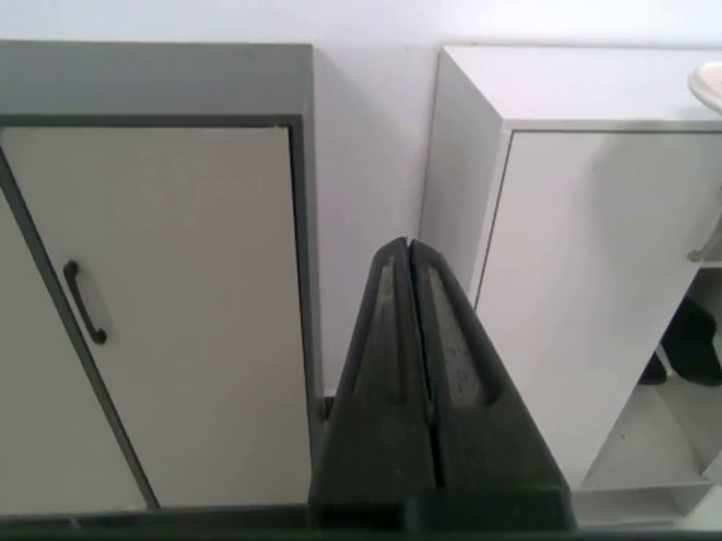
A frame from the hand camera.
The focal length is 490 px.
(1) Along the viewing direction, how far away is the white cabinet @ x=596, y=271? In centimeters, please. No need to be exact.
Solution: 56
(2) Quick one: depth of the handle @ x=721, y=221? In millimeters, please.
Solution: 535
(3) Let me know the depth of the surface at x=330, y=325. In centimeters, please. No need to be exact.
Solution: 99
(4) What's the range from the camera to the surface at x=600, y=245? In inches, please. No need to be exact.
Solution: 21
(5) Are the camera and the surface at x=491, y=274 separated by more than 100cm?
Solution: no
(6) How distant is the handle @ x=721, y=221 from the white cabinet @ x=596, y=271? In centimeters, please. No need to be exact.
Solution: 14
